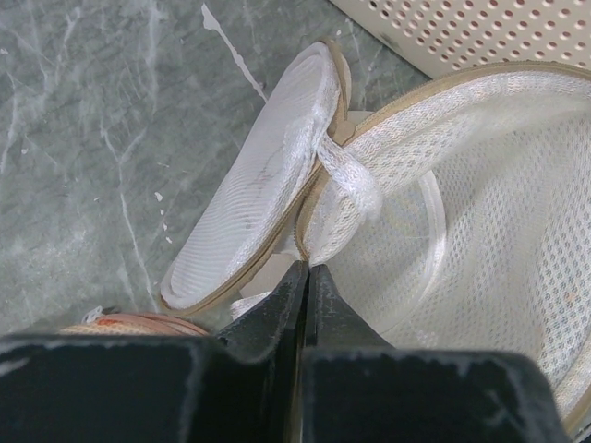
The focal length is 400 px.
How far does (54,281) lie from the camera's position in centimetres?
26.9

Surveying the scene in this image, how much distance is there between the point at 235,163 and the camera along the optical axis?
0.26 m

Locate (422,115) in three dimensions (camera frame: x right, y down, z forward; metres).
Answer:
(0.046, -0.038, 0.139)

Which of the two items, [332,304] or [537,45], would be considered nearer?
[332,304]

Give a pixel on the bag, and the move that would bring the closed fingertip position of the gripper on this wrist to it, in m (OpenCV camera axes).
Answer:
[529,212], offset (0.110, -0.023, 0.040)

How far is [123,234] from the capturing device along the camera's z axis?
0.28 m

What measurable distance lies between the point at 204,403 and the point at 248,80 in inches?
11.43

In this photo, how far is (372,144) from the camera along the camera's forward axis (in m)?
0.14

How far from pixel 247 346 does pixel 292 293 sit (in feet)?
0.12

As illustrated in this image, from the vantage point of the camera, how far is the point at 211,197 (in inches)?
11.21

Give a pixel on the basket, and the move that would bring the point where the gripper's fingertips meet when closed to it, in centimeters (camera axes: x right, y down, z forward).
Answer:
[529,31], offset (12.4, -12.4, 6.1)

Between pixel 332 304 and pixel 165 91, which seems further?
pixel 165 91

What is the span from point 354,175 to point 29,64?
0.880 feet

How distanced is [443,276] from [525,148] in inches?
5.01

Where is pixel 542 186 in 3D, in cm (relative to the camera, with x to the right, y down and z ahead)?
(11.8, -1.7, 18.1)

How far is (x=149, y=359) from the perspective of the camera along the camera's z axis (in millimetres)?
34

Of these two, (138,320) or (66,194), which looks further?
(66,194)

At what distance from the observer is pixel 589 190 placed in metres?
0.16

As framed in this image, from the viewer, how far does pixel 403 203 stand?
296 mm
